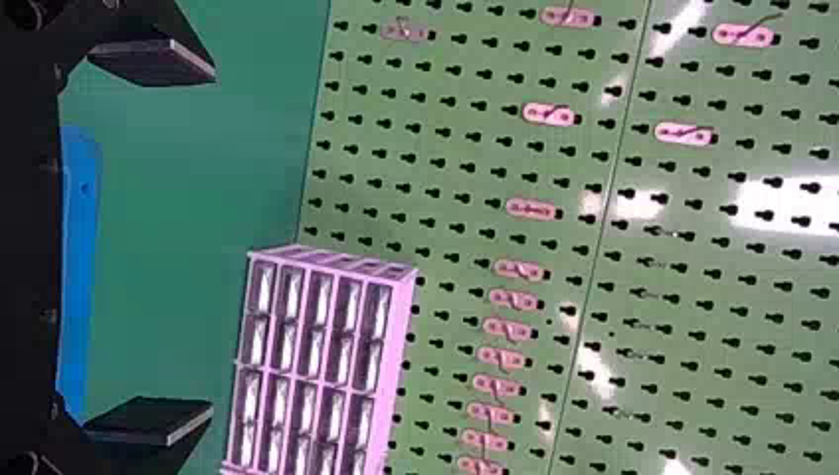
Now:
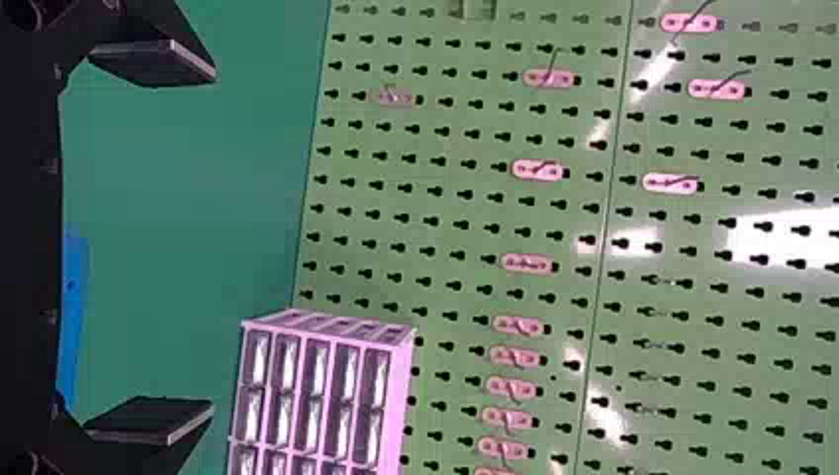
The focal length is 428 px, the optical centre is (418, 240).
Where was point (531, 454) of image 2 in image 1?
[522, 391]
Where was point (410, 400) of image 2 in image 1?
[409, 337]
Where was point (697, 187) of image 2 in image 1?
[710, 138]
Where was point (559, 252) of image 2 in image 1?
[564, 199]
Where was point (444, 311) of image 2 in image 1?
[446, 253]
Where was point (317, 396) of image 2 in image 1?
[320, 326]
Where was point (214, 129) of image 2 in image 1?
[221, 52]
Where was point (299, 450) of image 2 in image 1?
[302, 375]
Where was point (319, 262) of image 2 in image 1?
[324, 199]
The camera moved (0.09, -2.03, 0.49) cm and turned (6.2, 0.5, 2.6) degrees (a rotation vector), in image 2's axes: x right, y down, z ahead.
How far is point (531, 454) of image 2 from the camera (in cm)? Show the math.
In image 1: (522, 391)
Lens distortion: small
With the camera's turn undone = (522, 391) rotated by (-6.2, -0.5, -2.6) degrees = (531, 440)
Shift in y = 440 - 454 = -14 px
Pixels from centre = 440 - 240 = 200 px
Depth = (focal length * move down - pixels from centre * move ahead) / shift = (428 * (-2.03) - 200 * 0.49) / (-14) = (-868.84 - 98) / (-14) = -966.84 / (-14) = 69.1 cm
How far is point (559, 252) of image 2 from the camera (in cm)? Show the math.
In image 1: (564, 199)
Lens distortion: small
With the camera's turn undone = (564, 199) rotated by (-6.2, -0.5, -2.6) degrees = (558, 239)
Shift in y = 239 - 252 = -13 px
Pixels from centre = 239 - 240 = -1 px
Depth = (focal length * move down - pixels from centre * move ahead) / shift = (428 * (-2.03) - (-1) * 0.49) / (-13) = (-868.84 - (-0.49)) / (-13) = -868.35 / (-13) = 66.8 cm
